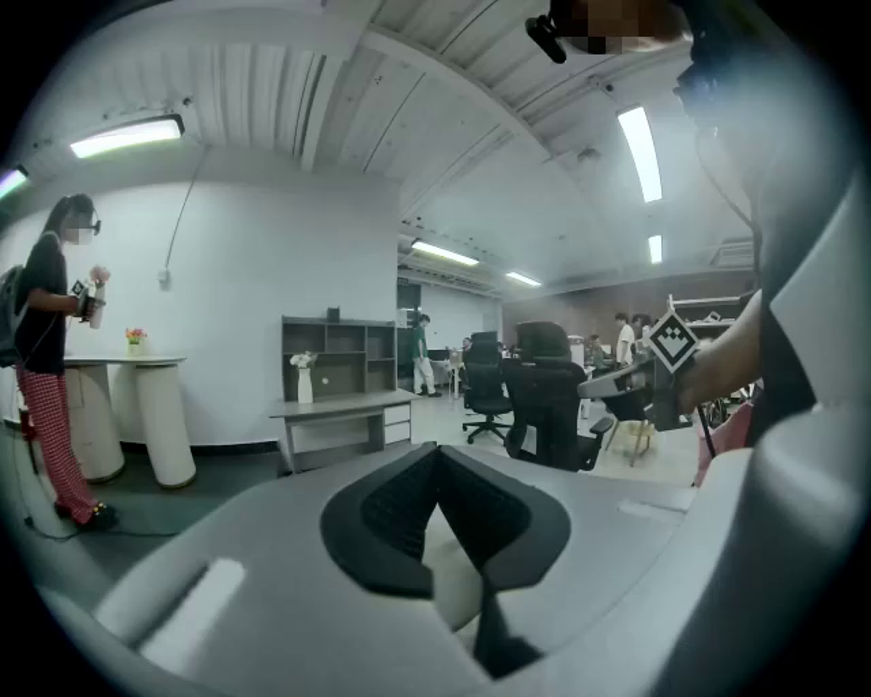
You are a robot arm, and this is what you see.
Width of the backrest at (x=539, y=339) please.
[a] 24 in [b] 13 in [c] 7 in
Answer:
c
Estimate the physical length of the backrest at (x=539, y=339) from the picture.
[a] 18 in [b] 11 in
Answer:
b
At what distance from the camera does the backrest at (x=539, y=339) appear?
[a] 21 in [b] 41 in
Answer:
b
